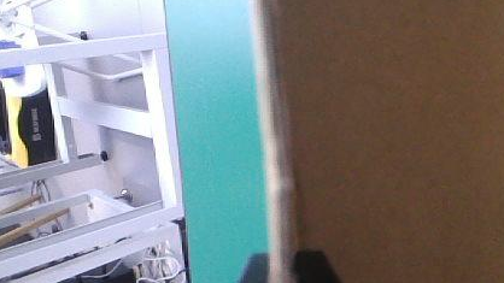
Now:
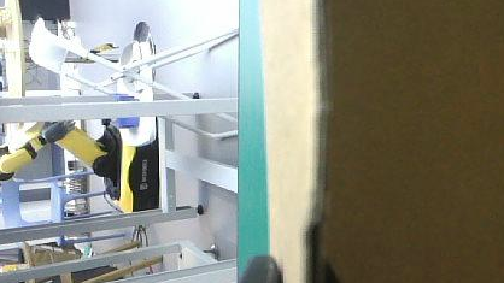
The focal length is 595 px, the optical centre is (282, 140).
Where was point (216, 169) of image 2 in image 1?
[117, 112]
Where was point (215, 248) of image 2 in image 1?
[126, 193]
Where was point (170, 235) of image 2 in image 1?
[74, 185]
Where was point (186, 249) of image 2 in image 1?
[95, 199]
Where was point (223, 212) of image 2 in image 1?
[130, 156]
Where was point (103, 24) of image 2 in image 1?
out of view
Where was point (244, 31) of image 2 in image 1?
out of view
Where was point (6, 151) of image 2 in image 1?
out of view
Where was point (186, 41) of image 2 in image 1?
out of view
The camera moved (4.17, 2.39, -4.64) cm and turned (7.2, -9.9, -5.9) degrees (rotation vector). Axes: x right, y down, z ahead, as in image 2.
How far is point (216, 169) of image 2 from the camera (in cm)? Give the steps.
Same point in image 1: (117, 112)
Lens distortion: small
With the camera's turn undone = (117, 112) rotated by (-7.2, 9.9, 5.9) degrees = (223, 176)
Shift in x = 223 - 216 = 7 px, too small to triangulate
Estimated depth ~ 250.3 cm
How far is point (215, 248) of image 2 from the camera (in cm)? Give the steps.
Same point in image 1: (126, 193)
Lens distortion: small
With the camera's turn undone = (126, 193) rotated by (-7.2, 9.9, 5.9) degrees = (222, 256)
Shift in y = 256 - 248 = 8 px, too small to triangulate
Estimated depth ~ 285.2 cm
